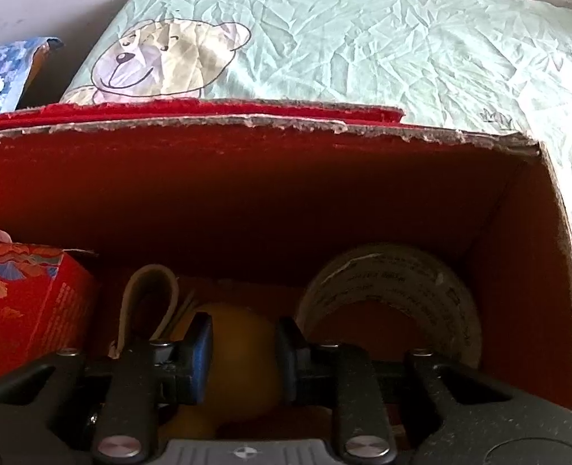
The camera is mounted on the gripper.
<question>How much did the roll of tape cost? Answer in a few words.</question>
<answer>Can't tell from the photo.</answer>
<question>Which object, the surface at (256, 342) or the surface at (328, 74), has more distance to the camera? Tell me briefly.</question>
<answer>the surface at (328, 74)</answer>
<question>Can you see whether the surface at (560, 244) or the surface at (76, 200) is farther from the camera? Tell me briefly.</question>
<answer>The surface at (76, 200) lies farther out.</answer>
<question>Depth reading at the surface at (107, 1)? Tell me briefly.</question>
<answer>I'd say 45.6 cm.</answer>
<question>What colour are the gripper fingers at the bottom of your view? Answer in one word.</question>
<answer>Black</answer>
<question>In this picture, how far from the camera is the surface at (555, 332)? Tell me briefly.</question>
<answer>Roughly 10.0 cm from the viewpoint.</answer>
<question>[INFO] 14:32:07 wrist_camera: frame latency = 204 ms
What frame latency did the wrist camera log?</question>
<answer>The logged frame latency was 204 ms.</answer>
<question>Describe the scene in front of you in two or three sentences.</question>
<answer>I'm looking down into an open cardboard box that holds a roll of tape, a rounded yellow-orange object, a pale looped strip and a smaller red box. My gripper reaches in from the bottom of the view. Behind the box is a wrinkled, pale green fabric printed with a cartoon bear.</answer>
